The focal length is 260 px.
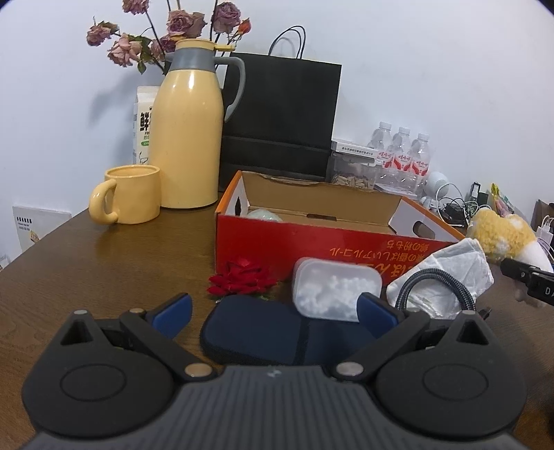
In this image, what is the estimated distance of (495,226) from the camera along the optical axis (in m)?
0.20

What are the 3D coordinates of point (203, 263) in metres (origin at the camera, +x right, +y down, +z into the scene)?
(-0.084, 0.038, 0.291)

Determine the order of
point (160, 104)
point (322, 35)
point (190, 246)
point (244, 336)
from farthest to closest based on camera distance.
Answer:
1. point (322, 35)
2. point (160, 104)
3. point (190, 246)
4. point (244, 336)

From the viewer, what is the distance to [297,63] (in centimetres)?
47.8

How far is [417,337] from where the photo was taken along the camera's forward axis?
7.6cm

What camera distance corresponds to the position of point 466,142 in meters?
0.64

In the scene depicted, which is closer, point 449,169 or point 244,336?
point 244,336

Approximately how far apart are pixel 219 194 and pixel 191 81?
0.25 metres

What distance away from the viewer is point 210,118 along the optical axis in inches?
15.97

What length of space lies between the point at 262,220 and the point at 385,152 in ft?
1.67

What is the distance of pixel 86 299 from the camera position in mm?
195

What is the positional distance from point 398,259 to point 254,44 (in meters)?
0.61

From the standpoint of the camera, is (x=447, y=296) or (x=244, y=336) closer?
(x=244, y=336)

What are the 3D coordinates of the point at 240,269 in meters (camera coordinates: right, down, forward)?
(-0.031, 0.034, 0.227)

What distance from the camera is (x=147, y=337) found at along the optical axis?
0.07m

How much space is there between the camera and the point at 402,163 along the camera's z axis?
0.62m

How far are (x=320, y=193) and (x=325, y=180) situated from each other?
0.443 feet

